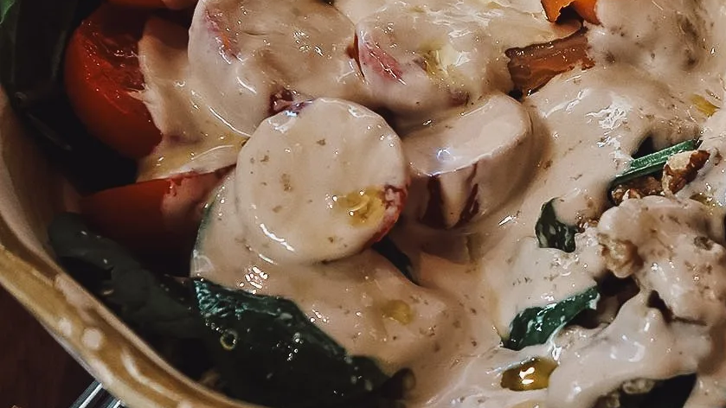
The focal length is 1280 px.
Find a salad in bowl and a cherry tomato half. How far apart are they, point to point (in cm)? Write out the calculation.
Salad in bowl: pixel (520, 109), depth: about 24.1 cm
Cherry tomato half: pixel (111, 80), depth: about 23.9 cm
Difference across the image: about 7.7 cm
Depth difference = 24.1 - 23.9 = 0.2 cm
Total distance = sqrt(difference across the image^2 + depth difference^2) = sqrt(7.7^2 + 0.2^2) = 7.7 cm
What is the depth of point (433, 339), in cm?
22.1
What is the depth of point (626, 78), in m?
0.25
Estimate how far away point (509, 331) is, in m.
0.23
